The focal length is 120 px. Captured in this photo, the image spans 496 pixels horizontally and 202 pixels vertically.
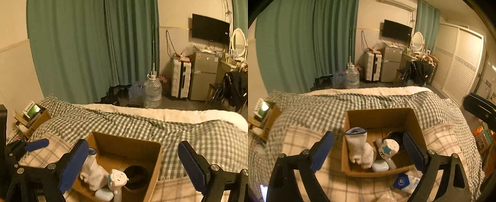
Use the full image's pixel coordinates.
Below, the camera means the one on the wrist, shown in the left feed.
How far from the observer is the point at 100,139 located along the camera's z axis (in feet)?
1.236

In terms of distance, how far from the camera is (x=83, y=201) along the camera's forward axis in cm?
26.7

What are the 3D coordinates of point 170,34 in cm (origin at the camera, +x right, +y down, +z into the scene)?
(75.0, -111.2, 174.4)

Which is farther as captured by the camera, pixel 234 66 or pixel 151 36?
pixel 151 36

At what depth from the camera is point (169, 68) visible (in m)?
2.032

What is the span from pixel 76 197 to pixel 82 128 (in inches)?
10.63

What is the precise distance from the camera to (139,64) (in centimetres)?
216.9

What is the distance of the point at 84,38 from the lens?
4.627ft

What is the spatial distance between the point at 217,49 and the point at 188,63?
2.578 feet

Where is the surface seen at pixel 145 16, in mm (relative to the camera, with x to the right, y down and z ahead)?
(338, -1442, 1735)

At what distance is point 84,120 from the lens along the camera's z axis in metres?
0.516

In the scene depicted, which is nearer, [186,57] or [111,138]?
[111,138]

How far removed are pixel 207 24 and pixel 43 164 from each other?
2.413m

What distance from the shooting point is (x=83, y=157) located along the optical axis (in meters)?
0.095

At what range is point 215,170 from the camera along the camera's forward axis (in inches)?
2.22

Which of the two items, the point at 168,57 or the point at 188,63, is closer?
the point at 188,63

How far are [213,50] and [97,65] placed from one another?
1971mm

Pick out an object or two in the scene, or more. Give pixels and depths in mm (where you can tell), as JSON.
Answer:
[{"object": "white sock", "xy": [93, 173], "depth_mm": 292}, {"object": "open cardboard box", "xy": [155, 165]}, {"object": "pale blue Huawei earbud case", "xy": [104, 194], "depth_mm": 259}, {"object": "white plush toy", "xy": [117, 181], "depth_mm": 258}, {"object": "black round container", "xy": [135, 176], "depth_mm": 285}]
